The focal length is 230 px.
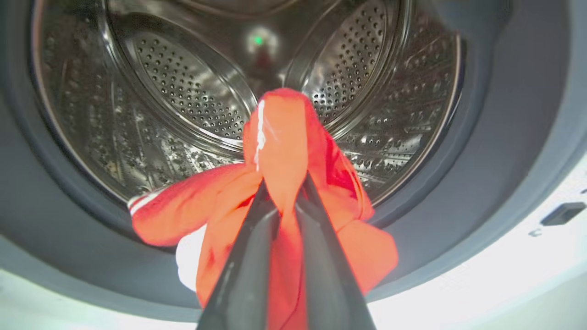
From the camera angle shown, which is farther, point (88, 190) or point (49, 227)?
point (88, 190)

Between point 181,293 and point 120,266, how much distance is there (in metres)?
0.058

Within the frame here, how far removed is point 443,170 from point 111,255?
285mm

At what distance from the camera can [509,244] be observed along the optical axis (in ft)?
0.545

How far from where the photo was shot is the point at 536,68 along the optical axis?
10.1 cm

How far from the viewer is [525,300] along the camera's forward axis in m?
0.196

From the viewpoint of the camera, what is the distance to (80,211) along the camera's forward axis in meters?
0.159

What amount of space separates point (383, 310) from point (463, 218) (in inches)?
5.83

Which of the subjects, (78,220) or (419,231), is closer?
(78,220)

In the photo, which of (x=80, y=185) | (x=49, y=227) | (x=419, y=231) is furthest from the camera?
(x=419, y=231)

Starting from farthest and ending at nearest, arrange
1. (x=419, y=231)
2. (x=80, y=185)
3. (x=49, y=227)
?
(x=419, y=231) > (x=80, y=185) > (x=49, y=227)

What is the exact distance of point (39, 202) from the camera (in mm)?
127

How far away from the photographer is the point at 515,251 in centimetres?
17.3

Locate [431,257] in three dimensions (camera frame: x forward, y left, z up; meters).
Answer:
(0.190, -0.119, -0.084)

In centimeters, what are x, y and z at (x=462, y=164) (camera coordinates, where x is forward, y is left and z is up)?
(17.5, -13.4, -0.4)

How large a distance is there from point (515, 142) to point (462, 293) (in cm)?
17.9

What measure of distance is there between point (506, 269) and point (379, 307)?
0.407 feet

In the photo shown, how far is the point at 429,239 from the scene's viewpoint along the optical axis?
0.648 ft

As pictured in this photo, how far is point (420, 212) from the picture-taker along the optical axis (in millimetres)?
214

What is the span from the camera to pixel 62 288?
7.01 inches

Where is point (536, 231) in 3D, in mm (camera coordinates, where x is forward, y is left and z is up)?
(155, -178, -52)

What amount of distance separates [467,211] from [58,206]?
28.9 cm

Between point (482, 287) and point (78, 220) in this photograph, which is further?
point (482, 287)
